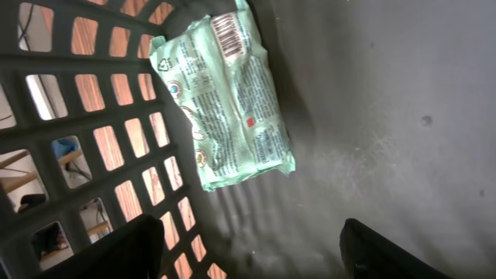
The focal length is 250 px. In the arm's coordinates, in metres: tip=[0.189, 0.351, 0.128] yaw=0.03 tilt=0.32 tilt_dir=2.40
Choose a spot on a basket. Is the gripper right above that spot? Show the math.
Basket: pixel (46, 66)
Spot straight below the gripper: (272, 167)
Error right in the image ≈ -0.101 m
Error up in the image ≈ 0.061 m
Image right, in the arm's axes = (cos(yaw), sin(yaw)) = (cos(0.03), sin(0.03)) = (1.000, 0.030)
Image up, in the arm's axes = (-sin(yaw), cos(yaw)) = (-0.030, 1.000)
Move = error right × image right + error up × image up = -0.101 × (1.000, 0.030) + 0.061 × (-0.030, 1.000) = (-0.103, 0.058) m
New position = tip + move = (0.189, 0.351) + (-0.103, 0.058) = (0.086, 0.409) m
Distance to move = √((-0.103)² + 0.058²) = 0.118 m
Lined up (within 0.02 m)? 0.118 ≥ 0.02, so no
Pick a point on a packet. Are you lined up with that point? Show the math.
Packet: pixel (232, 101)
Spot straight below the gripper: (272, 167)
Error right in the image ≈ -0.031 m
Error up in the image ≈ 0.041 m
Image right, in the arm's axes = (cos(yaw), sin(yaw)) = (cos(0.03), sin(0.03)) = (1.000, 0.030)
Image up, in the arm's axes = (-sin(yaw), cos(yaw)) = (-0.030, 1.000)
Move = error right × image right + error up × image up = -0.031 × (1.000, 0.030) + 0.041 × (-0.030, 1.000) = (-0.032, 0.040) m
New position = tip + move = (0.189, 0.351) + (-0.032, 0.040) = (0.157, 0.391) m
Distance to move = √((-0.032)² + 0.040²) = 0.051 m
Lined up (within 0.02 m)? 0.051 ≥ 0.02, so no
